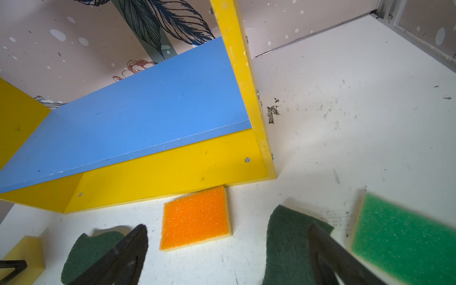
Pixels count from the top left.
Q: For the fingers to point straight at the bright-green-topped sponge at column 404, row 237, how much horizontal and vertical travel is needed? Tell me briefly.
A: Just 183 millimetres right and 69 millimetres down.
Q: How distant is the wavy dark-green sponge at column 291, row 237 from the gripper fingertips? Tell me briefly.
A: approx 141 millimetres
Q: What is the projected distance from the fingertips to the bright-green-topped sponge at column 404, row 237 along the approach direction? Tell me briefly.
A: Still 45 millimetres.
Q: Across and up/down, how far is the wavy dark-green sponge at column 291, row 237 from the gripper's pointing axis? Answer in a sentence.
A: Go 78 millimetres right and 98 millimetres down.
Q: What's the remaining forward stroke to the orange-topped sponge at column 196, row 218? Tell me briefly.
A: The orange-topped sponge at column 196, row 218: 113 millimetres.
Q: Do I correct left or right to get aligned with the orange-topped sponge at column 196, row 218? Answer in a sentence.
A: For the orange-topped sponge at column 196, row 218, it's left.
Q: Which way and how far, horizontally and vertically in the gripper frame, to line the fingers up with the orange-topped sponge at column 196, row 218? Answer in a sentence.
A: Go 50 millimetres left and 128 millimetres down.
